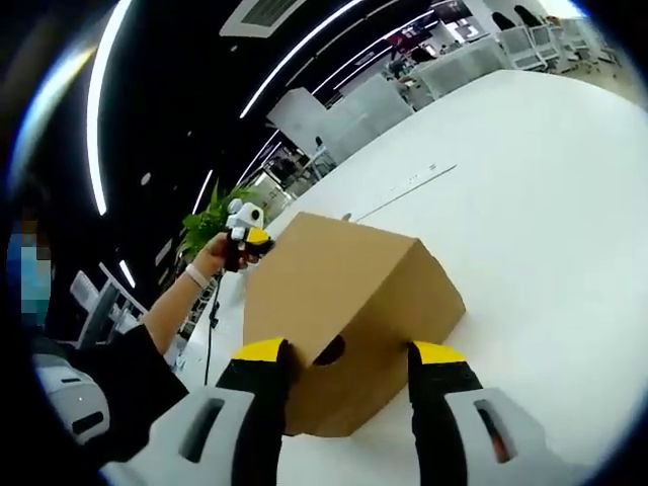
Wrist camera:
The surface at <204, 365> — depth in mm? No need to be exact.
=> 555mm.
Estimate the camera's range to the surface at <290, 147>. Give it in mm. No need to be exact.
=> 5191mm.
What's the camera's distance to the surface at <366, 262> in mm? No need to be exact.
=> 114mm.
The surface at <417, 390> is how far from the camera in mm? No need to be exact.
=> 69mm.
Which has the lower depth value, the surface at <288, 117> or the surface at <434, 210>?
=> The surface at <434, 210>.
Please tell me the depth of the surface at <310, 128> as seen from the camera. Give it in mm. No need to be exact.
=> 4843mm.
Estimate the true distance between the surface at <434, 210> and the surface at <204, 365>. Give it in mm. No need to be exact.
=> 821mm.
